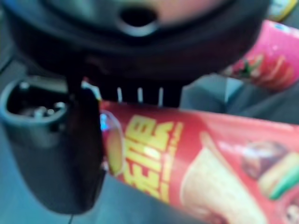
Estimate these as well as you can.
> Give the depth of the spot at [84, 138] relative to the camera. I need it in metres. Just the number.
0.065
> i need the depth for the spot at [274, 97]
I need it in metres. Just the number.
0.141
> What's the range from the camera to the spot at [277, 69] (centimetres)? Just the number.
12.2
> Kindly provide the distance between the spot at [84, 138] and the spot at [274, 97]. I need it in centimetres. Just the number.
17.6
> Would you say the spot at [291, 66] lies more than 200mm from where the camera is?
No
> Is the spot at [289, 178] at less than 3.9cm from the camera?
No
